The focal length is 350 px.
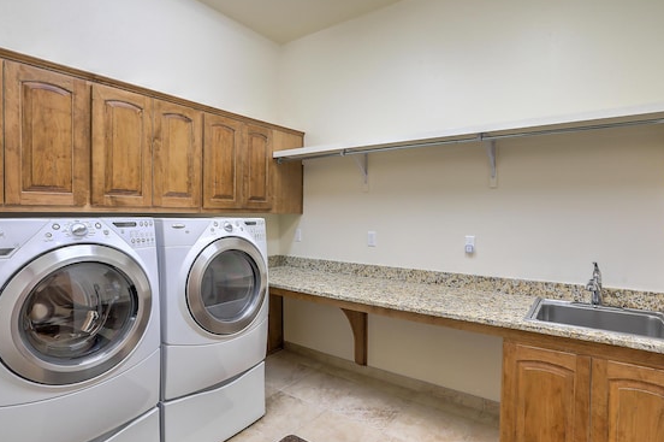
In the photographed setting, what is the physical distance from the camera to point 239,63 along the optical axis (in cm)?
306

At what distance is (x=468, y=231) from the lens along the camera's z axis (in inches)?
91.7

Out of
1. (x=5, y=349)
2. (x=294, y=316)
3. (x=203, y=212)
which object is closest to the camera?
(x=5, y=349)

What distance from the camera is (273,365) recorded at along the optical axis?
3032 mm

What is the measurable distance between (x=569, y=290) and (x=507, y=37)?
161 centimetres

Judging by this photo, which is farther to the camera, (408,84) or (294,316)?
(294,316)

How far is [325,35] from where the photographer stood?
306 centimetres

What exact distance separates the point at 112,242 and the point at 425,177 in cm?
194

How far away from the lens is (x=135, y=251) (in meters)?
1.67

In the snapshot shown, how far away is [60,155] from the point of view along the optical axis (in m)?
1.82

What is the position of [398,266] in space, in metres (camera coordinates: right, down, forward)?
(0.52, 0.35, 2.64)

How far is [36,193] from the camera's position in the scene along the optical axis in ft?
5.72

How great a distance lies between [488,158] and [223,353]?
6.59 feet

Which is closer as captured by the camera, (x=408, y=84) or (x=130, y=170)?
(x=130, y=170)

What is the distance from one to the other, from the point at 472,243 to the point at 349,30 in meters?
2.01

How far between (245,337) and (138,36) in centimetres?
213

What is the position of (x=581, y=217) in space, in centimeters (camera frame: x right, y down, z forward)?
(145, -2, 194)

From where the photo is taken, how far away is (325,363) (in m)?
3.09

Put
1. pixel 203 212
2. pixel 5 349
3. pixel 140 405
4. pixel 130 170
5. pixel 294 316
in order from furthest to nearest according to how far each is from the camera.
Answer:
pixel 294 316, pixel 203 212, pixel 130 170, pixel 140 405, pixel 5 349

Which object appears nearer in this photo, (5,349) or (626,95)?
(5,349)

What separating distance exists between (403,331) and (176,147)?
207cm

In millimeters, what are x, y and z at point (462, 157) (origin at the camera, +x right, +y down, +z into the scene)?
(905, -440, 2355)

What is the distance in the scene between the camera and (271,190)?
2949 mm
